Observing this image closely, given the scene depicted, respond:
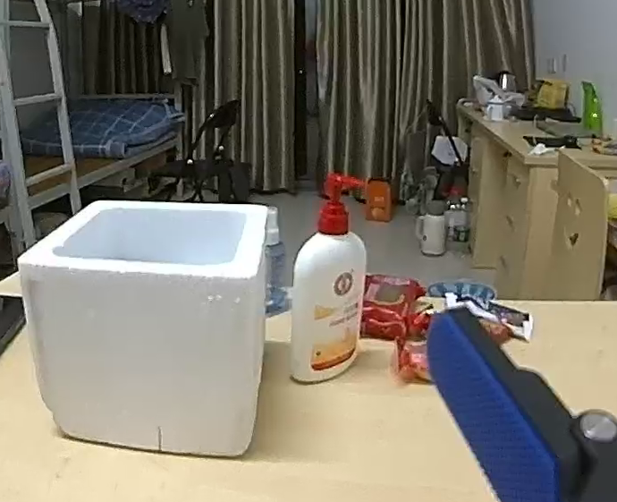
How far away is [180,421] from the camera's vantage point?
1.288 feet

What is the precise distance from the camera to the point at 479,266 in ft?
8.81

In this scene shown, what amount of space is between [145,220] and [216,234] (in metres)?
0.07

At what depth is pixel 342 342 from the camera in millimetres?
515

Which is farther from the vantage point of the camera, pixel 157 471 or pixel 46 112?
pixel 46 112

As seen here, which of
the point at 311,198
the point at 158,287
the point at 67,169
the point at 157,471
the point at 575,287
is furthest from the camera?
the point at 311,198

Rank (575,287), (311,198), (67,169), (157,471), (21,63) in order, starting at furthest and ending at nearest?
(311,198), (21,63), (67,169), (575,287), (157,471)

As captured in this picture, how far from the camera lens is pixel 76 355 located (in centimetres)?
37.2

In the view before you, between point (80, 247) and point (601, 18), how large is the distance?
248.9 centimetres

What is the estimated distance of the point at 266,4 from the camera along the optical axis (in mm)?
3506

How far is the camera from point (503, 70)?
3403 mm

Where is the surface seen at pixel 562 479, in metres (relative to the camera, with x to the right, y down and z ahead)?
(0.041, 0.037, 0.075)

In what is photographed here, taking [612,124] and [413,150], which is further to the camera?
[413,150]

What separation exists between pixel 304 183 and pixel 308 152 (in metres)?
0.23

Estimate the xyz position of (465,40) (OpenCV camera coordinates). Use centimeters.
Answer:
(110.1, -134.4, 339.3)

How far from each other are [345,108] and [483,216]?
1446 millimetres

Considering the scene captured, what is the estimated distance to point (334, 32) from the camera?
3477mm

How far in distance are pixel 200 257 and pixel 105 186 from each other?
9.562 feet

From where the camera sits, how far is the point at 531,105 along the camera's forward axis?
2.67 metres

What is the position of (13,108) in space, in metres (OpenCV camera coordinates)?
(-1.025, -0.479, 1.672)

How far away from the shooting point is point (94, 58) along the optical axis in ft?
12.43

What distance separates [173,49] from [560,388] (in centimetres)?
338.6

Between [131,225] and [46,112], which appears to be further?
[46,112]
